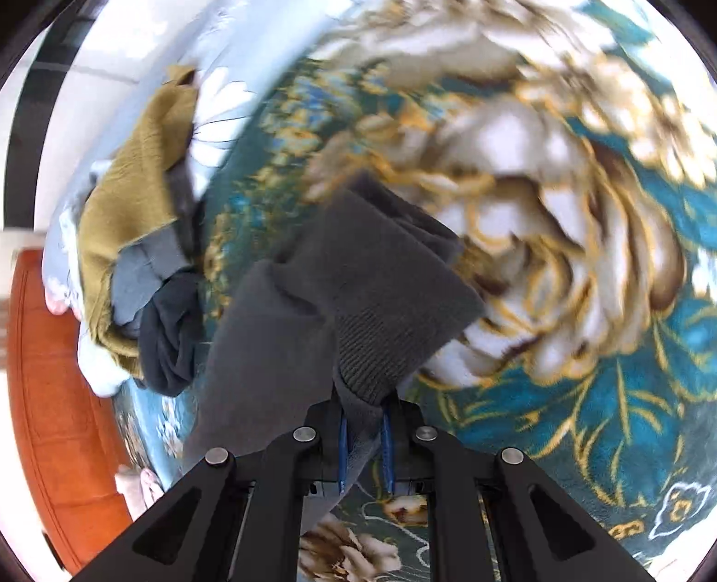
Measured from the camera, is the ribbed cuffs @ (x=384, y=308) farther than the mustard knit @ (x=130, y=188)? Write 1 for yes and 0 for no.
0

Tell me if the spot at pixel (x=218, y=100) is beyond 40 centimetres from the camera. Write 1 for yes and 0 for no.
0

in the picture how much farther away the spot at pixel (x=404, y=93) is than the spot at pixel (x=513, y=184)
3.6 centimetres

Tell me the distance from the camera to the spot at pixel (x=192, y=289).
27.6 centimetres

How far from the camera would you say the spot at pixel (x=401, y=101) is?
16.2 centimetres

What's the camera's distance to the spot at pixel (x=283, y=117)?
22.5 centimetres

Can you estimate how far the spot at pixel (x=404, y=93) is from the spot at pixel (x=218, y=100)?
20.5 centimetres

